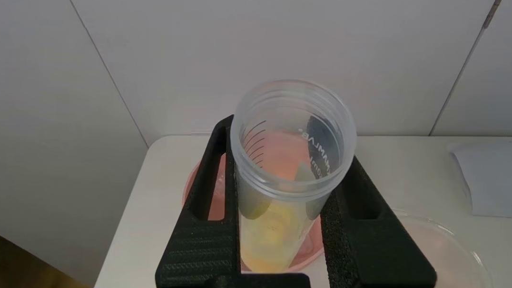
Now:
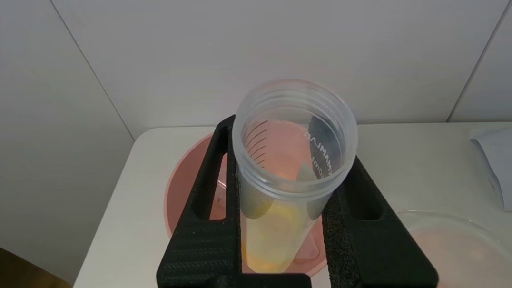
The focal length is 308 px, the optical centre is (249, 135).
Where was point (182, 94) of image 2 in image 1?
[194, 107]
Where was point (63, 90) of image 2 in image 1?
[87, 102]
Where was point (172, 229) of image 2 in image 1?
hidden
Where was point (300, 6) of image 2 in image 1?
[300, 37]
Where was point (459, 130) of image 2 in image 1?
[440, 143]
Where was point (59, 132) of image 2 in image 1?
[80, 138]
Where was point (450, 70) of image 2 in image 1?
[430, 91]
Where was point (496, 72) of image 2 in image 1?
[469, 94]
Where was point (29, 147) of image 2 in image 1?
[51, 151]
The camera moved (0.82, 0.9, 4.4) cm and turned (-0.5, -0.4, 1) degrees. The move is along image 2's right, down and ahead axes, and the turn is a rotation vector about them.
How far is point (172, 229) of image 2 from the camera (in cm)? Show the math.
Same point in image 1: hidden, so can't triangulate
Depth by eye ≈ 23.4 cm
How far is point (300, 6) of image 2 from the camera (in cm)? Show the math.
Same point in image 1: (300, 37)
Lens distortion: small
Corrected for the turn = (300, 37) rotated by (0.5, 0.4, -1) degrees = (301, 33)
Parallax in y = 33 - 6 = 27 px
Pixels from centre = 33 - 135 = -102 px
Depth = (focal length × move down - pixels from centre × move ahead) / parallax = (308 × 0.9 - (-102) × 4.4) / 27 = (277.2 - (-448.8)) / 27 = 726 / 27 = 26.9 cm
